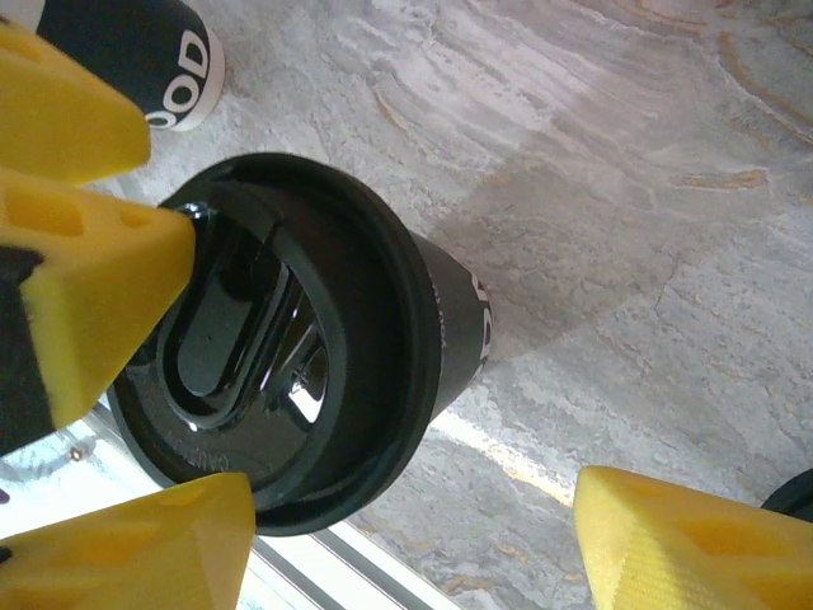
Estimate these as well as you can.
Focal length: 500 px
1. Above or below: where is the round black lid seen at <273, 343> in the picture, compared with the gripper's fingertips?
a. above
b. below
a
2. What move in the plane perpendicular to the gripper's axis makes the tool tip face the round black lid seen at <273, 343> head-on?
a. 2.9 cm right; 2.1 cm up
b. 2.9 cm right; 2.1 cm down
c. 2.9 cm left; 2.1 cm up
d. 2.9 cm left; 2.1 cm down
c
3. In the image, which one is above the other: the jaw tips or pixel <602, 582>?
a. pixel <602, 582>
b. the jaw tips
b
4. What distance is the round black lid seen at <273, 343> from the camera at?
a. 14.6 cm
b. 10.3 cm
b
